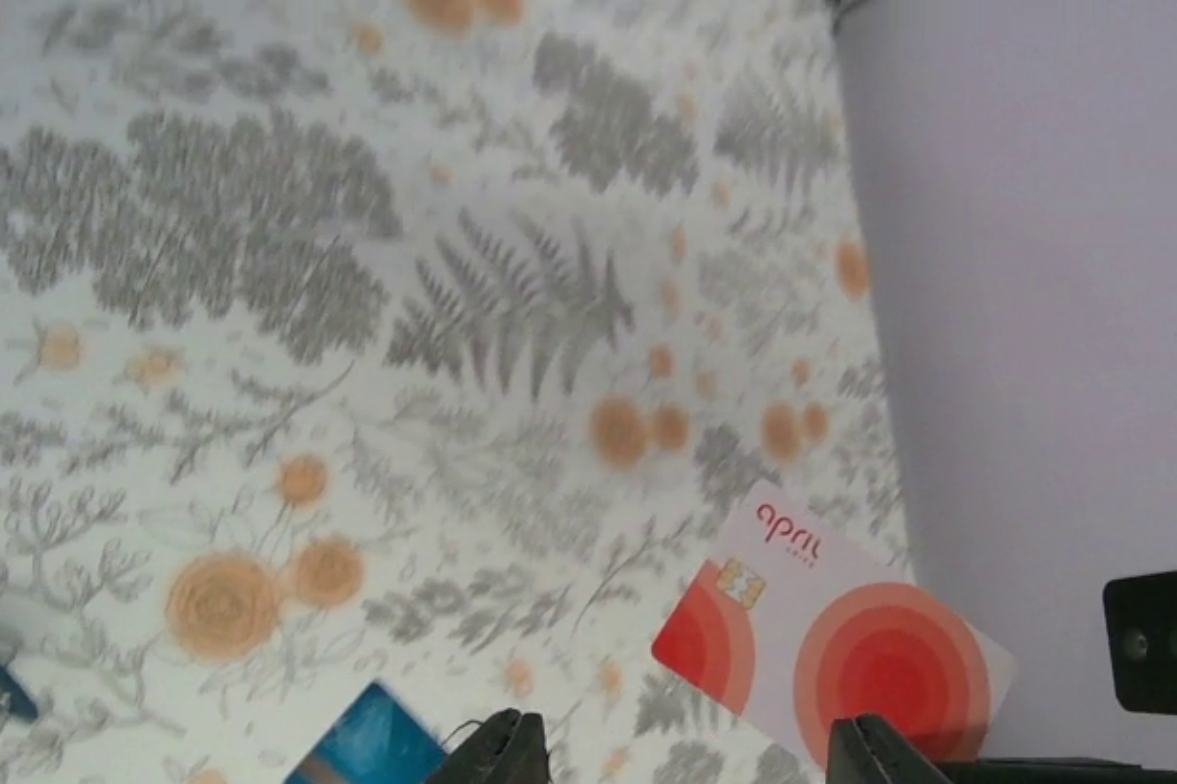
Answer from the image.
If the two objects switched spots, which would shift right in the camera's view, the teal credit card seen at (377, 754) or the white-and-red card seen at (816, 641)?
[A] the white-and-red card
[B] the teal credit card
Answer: [B]
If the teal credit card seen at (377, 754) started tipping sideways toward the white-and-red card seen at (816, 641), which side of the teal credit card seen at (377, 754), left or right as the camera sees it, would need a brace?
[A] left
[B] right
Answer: [B]
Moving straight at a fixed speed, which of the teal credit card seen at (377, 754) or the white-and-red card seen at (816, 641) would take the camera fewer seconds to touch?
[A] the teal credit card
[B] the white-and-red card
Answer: [B]
